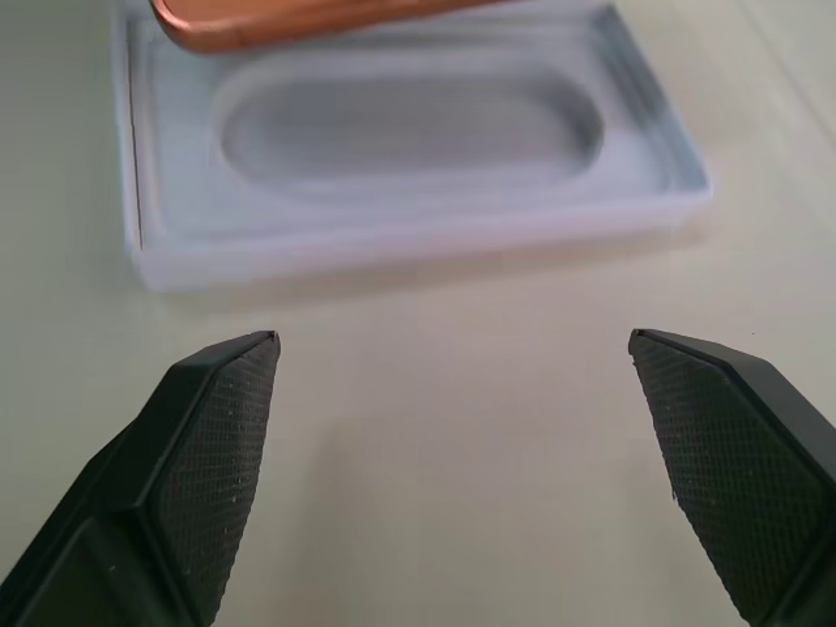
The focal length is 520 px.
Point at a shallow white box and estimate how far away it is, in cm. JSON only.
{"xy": [517, 123], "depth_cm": 20.9}
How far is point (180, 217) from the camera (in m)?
0.16
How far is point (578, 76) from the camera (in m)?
0.23
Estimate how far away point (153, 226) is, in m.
0.15
